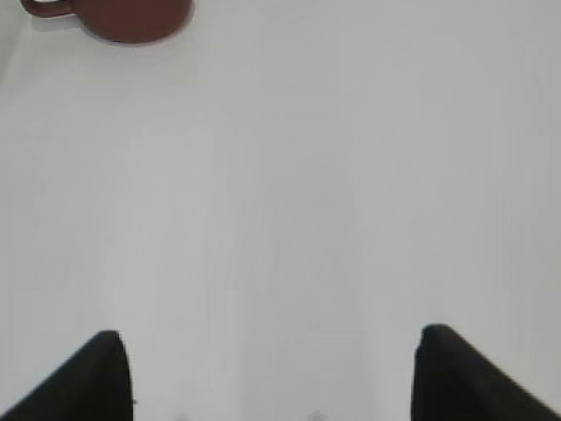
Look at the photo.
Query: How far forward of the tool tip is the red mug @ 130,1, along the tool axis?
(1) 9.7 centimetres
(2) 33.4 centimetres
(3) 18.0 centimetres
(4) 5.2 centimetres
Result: (2) 33.4 centimetres
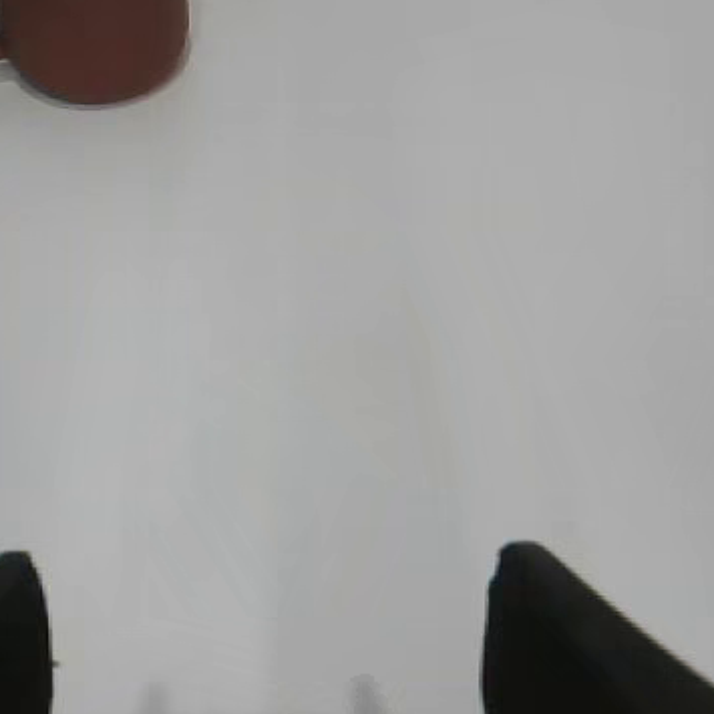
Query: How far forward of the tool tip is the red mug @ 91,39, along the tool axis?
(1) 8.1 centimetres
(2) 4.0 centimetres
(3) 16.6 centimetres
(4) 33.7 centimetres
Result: (4) 33.7 centimetres
